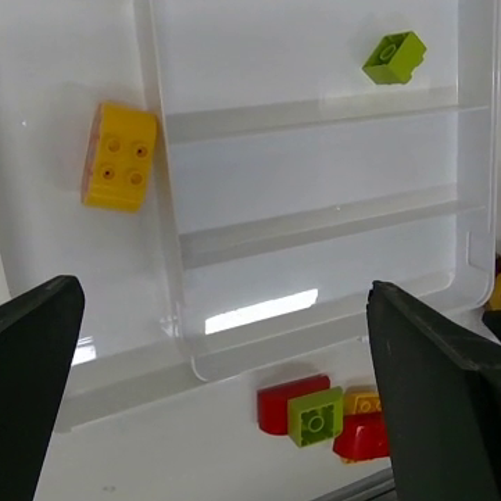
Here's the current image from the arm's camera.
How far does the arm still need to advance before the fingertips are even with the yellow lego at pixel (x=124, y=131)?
6.4 in
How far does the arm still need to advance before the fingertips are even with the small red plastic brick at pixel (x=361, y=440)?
2.6 in
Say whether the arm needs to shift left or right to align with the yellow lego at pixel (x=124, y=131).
Left
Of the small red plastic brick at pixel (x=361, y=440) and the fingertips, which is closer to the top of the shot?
The fingertips
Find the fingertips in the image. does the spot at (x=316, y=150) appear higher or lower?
Higher
